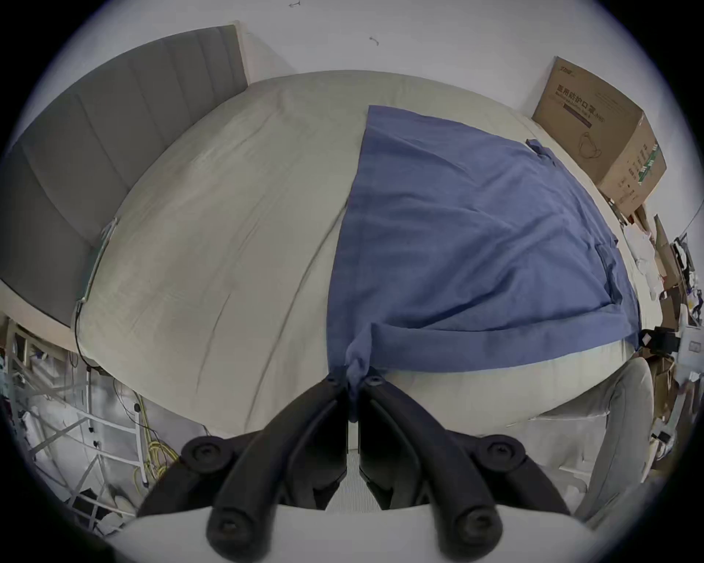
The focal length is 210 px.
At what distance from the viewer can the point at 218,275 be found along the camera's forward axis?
0.528 feet

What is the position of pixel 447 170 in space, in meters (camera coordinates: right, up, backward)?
(0.124, 0.145, -0.227)

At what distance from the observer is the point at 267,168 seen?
0.748 ft

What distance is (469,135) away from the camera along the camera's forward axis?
0.973 feet

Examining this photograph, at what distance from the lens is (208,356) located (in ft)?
0.429

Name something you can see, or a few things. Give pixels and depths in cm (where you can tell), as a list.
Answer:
- shirt (477, 245): 17.3 cm
- grey headboard (95, 160)

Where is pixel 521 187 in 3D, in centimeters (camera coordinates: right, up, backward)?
(25.4, 14.4, -22.4)

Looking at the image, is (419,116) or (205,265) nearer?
(205,265)

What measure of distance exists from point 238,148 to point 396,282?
32.6cm

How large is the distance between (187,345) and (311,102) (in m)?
0.511

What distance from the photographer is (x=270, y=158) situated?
239mm

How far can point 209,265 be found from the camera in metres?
0.165

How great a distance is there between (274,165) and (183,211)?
133 millimetres

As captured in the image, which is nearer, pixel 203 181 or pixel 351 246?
pixel 351 246

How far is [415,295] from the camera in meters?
0.149

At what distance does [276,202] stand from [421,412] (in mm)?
215

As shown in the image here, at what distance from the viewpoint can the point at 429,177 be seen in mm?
218
